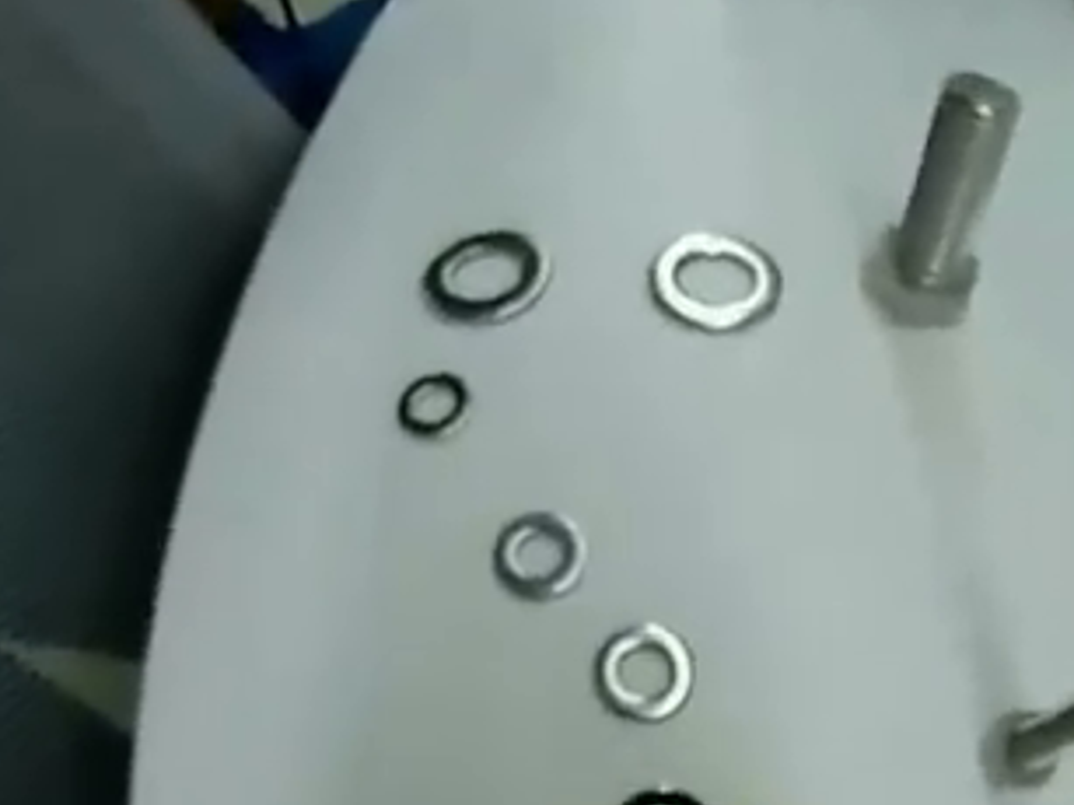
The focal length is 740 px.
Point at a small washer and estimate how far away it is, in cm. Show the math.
Position in the image: (645, 705)
Edge pixels: (643, 624), (643, 719)
Apparent size = 719 - 624 = 95 px
Real size ~ 1.9 cm
Distance from the camera = focal length * real size / apparent size = 740 * 1.9 / 95 = 14.8 cm
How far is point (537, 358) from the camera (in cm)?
18.4
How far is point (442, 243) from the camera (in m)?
0.21
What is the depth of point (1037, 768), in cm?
12.3
